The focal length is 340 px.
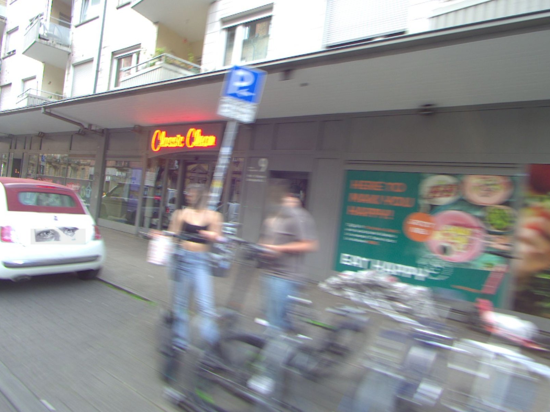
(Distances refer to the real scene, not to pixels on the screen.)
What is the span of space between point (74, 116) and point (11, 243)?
7.94 meters

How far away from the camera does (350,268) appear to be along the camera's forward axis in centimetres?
656

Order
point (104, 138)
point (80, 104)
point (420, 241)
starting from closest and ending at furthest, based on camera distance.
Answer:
point (420, 241) < point (80, 104) < point (104, 138)

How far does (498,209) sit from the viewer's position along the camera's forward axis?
17.7 feet

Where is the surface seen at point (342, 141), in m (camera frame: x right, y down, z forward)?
(1.34, -1.23, 6.88)

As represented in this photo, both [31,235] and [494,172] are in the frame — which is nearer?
[31,235]

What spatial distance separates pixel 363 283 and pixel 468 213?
6.52ft

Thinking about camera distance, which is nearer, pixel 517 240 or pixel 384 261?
pixel 517 240

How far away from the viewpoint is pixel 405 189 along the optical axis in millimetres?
6121

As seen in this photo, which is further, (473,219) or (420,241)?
(420,241)

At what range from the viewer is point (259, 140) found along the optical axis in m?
8.11

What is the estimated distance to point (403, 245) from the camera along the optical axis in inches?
239

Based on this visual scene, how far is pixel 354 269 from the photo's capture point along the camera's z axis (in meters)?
6.51

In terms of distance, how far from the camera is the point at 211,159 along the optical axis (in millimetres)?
9573

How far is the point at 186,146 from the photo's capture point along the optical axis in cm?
936

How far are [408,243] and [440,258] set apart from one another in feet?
1.80

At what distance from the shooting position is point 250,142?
8.23 meters

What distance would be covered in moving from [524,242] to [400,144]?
2.40 metres

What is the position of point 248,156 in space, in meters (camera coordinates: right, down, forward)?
(-0.64, -1.16, 8.22)

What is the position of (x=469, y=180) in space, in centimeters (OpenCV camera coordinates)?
(315, -40, 560)

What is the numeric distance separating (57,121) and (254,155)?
8.37 m

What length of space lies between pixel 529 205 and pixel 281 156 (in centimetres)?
452

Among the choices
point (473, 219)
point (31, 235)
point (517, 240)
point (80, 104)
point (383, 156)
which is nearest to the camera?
point (31, 235)
